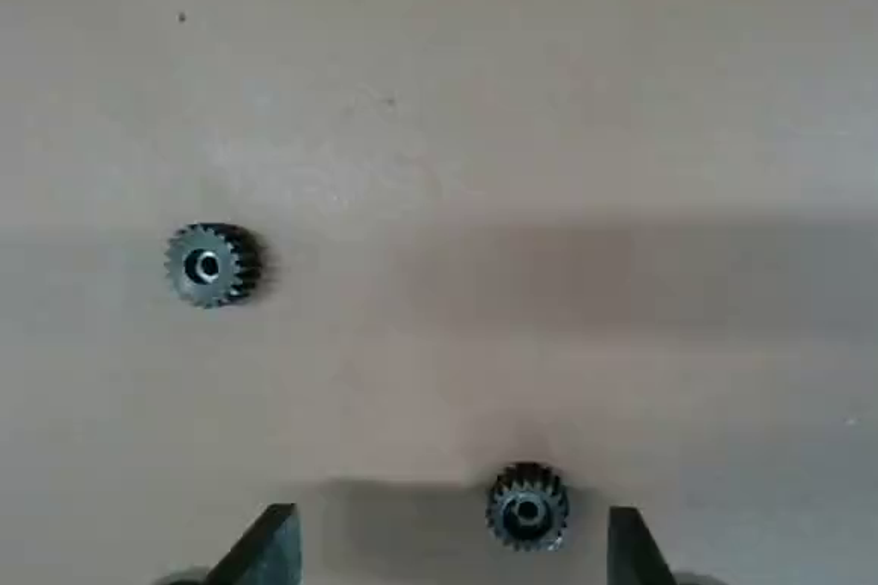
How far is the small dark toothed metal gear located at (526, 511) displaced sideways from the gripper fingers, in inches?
0.7 in right, approximately.
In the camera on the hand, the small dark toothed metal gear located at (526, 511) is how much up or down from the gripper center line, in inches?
Nudge it 0.1 in up.
